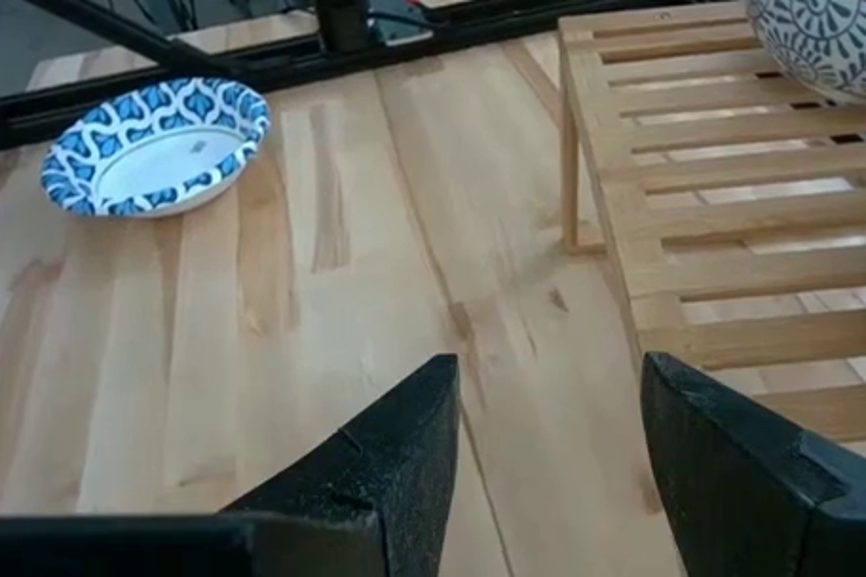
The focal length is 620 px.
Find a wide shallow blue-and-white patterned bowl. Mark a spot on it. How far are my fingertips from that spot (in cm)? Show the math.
Where the fingertips would meet: at (573, 391), depth ≈ 10.9 cm
Wide shallow blue-and-white patterned bowl: at (156, 150), depth ≈ 59.7 cm
Forward = object depth − fingertip depth = 59.7 − 10.9 = 48.8 cm
Right of the fingertips ≈ -35.6 cm
Down from the fingertips ≈ -14.9 cm
Straight-line distance = √(forward² + right² + down²) = √(48.8² + (-35.6)² + (-14.9)²) = 62.2 cm
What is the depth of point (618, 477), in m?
0.340
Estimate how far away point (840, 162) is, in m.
0.243
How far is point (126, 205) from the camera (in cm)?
47.4
